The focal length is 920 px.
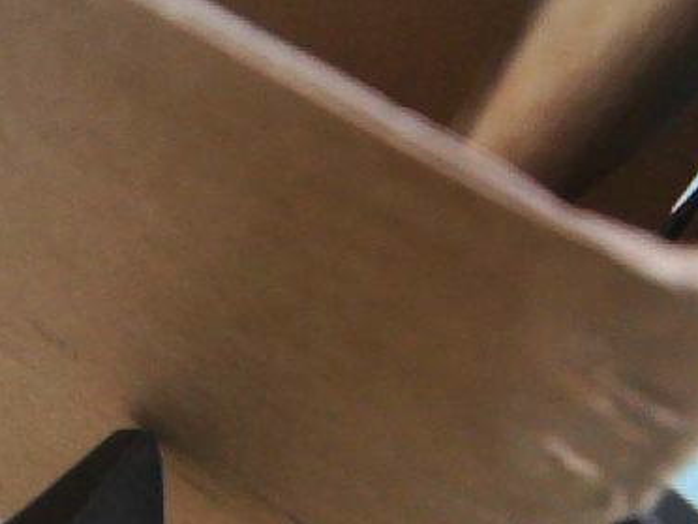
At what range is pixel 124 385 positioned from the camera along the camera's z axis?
0.117 meters

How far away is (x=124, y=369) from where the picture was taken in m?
0.113

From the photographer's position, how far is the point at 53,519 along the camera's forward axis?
9.4cm

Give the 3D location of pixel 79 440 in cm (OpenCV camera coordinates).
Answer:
(-4.1, 2.7, 14.1)

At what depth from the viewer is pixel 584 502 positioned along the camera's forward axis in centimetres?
8.5

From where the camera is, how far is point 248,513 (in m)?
0.129

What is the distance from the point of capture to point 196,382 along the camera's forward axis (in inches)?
4.18

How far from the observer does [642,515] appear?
0.315 ft

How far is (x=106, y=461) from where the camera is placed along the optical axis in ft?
0.351

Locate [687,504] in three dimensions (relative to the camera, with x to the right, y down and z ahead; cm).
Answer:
(3.7, 2.6, 10.1)

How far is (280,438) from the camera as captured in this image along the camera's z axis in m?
0.106
